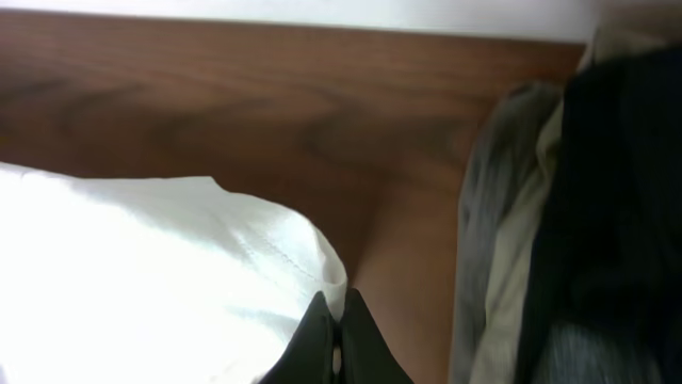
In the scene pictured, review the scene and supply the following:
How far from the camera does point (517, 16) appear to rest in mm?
224

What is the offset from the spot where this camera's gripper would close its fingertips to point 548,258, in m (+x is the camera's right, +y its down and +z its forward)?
(0.095, -0.004, 0.059)

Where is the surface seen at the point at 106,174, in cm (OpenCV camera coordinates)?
(-20.6, -1.4, 30.4)

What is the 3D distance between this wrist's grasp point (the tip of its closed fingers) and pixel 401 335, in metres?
0.163

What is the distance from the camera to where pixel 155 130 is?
30.0cm

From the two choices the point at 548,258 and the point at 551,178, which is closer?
the point at 548,258

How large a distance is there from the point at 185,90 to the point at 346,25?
0.148 m

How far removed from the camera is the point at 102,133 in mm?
312

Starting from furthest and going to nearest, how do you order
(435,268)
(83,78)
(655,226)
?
(83,78) > (435,268) > (655,226)

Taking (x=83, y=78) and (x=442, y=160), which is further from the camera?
(x=83, y=78)

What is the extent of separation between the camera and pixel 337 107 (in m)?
0.269

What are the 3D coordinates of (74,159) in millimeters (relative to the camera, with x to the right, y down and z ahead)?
(-242, -28, 314)

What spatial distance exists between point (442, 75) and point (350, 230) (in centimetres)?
13.4

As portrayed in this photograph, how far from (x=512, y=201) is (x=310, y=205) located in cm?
13.8

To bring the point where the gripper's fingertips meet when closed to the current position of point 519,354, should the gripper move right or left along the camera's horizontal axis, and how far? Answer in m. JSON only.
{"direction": "right", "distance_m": 0.084}

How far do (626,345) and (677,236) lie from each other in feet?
0.154

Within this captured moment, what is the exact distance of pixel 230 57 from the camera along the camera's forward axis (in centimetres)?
29.4

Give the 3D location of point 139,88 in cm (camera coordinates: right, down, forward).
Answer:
(-17.9, -9.2, 31.0)

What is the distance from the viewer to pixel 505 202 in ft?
0.640

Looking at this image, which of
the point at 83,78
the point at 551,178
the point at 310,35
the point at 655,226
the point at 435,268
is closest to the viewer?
the point at 655,226

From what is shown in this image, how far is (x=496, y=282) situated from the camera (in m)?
0.183

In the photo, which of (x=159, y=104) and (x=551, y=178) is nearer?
(x=551, y=178)

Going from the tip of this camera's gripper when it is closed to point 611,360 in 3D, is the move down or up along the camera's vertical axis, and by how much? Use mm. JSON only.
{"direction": "down", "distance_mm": 31}

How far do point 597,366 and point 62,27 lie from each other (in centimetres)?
48.3

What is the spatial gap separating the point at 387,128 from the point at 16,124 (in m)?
0.358

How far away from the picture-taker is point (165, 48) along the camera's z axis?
310 mm

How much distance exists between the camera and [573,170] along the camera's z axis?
0.506 feet
